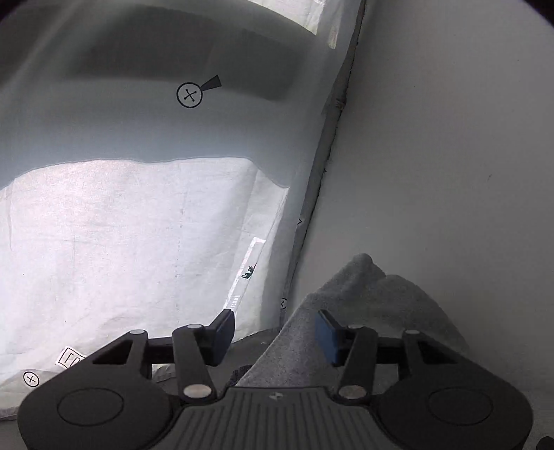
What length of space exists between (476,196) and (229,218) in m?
0.33

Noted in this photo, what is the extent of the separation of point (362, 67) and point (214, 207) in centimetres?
32.0

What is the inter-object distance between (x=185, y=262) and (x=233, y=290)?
0.10m

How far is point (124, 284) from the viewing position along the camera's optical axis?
11.75 inches

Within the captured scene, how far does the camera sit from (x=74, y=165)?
0.20 m

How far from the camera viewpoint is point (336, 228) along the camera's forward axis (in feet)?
1.41

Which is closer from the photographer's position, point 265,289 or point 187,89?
point 187,89

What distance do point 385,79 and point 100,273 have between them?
0.47 meters

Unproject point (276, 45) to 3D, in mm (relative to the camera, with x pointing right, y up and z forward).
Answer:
(0, 225, 271)

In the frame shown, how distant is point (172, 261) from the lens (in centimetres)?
33.3

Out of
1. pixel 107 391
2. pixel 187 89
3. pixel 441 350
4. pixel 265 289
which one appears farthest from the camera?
pixel 265 289

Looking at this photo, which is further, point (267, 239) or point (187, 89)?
point (267, 239)

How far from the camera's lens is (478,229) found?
0.26m

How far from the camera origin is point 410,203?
0.33 metres

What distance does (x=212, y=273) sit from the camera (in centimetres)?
37.5

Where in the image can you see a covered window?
[117, 243]

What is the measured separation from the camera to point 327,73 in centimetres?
33.6

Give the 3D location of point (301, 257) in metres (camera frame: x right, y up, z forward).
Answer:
(0.046, -0.060, 0.486)

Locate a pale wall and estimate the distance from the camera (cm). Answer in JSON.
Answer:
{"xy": [451, 137], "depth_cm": 27.1}
